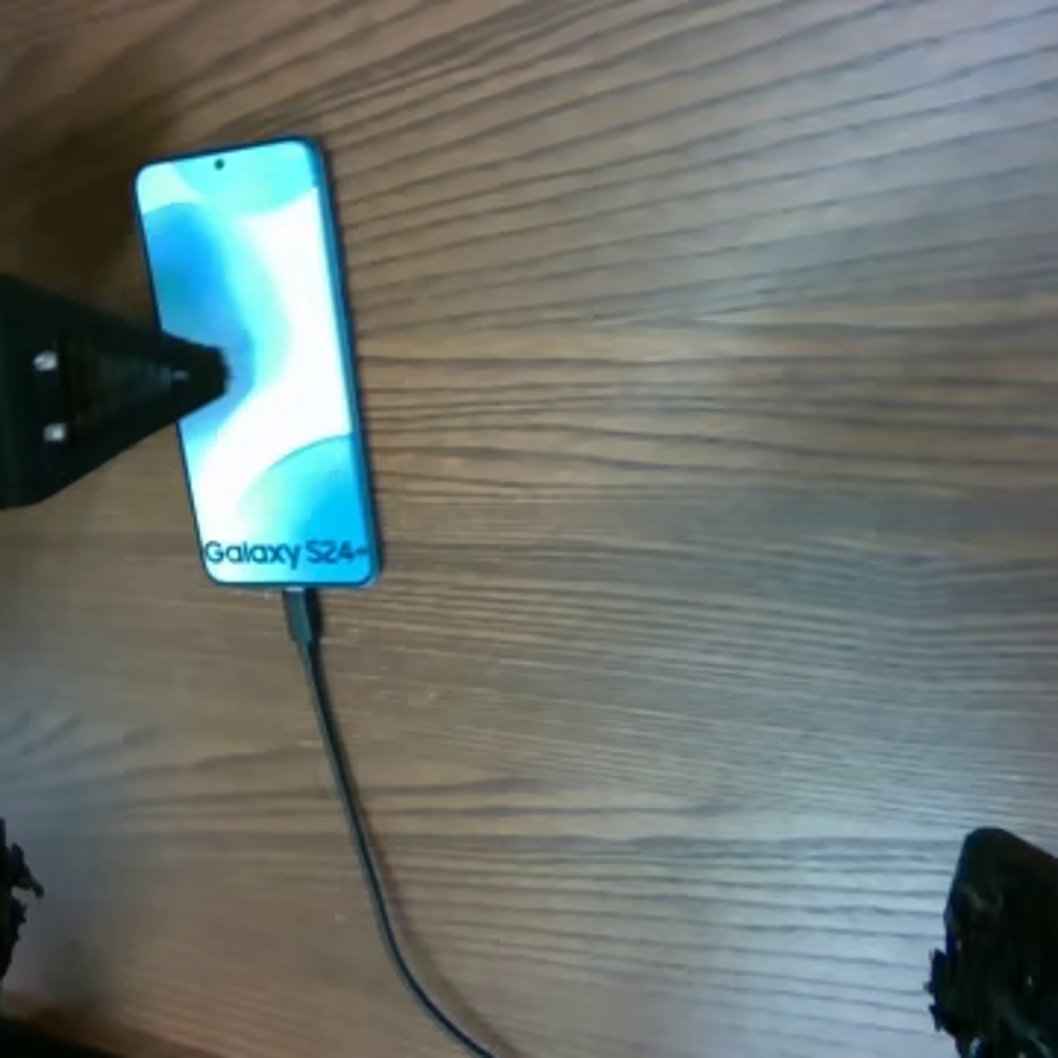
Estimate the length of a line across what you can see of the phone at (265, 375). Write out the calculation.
Real size ≈ 15.6 cm
Endpoints: (224, 148), (303, 585)
Size in the image = √((303 - 224)² + (585 - 148)²) = 444 px
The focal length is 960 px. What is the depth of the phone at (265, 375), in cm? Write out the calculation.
Depth = focal length · real size / size in the image = 960 · 15.6 / 444 = 33.7 cm
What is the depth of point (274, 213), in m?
0.324
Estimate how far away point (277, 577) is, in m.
0.361
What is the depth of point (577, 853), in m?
0.354
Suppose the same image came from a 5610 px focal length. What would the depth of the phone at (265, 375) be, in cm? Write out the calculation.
Depth = focal length · real size / size in the image = 5610 · 15.6 / 444 = 197.1 cm
